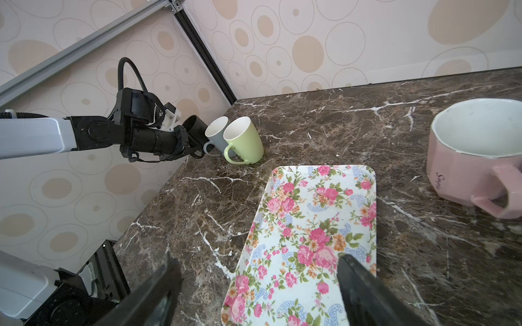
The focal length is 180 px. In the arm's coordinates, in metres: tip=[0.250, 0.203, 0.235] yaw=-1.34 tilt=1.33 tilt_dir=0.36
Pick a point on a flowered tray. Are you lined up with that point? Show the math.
Flowered tray: pixel (314, 220)
Spot straight below the gripper: below the image
Gap right in the image: about 0.002 m
Gap up in the image: about 0.139 m
Image right, in the arm's axes = (cos(yaw), sin(yaw)) = (cos(-1.34), sin(-1.34)) = (0.229, -0.973)
Image up, in the arm's axes = (-sin(yaw), cos(yaw)) = (0.973, 0.229)
Move = gap right * image right + gap up * image up = 0.002 * (0.229, -0.973) + 0.139 * (0.973, 0.229) = (0.136, 0.030) m
Goal = tip + move = (0.250, 0.203) + (0.136, 0.030) = (0.386, 0.233) m
Distance to move = sqrt(0.136^2 + 0.030^2) = 0.139 m
Lined up (within 0.02 m)? 0.139 >= 0.02, so no
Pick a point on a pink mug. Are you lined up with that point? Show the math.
Pink mug: pixel (475, 132)
Spot straight below the gripper: below the image
Gap right in the image: about 0.227 m
Gap up in the image: about 0.149 m
Image right, in the arm's axes = (cos(yaw), sin(yaw)) = (cos(-1.34), sin(-1.34)) = (0.229, -0.973)
Image up, in the arm's axes = (-sin(yaw), cos(yaw)) = (0.973, 0.229)
Move = gap right * image right + gap up * image up = 0.227 * (0.229, -0.973) + 0.149 * (0.973, 0.229) = (0.197, -0.187) m
Goal = tip + move = (0.250, 0.203) + (0.197, -0.187) = (0.447, 0.016) m
Distance to move = sqrt(0.197^2 + (-0.187)^2) = 0.272 m
Lined up (within 0.02 m)? 0.272 >= 0.02, so no
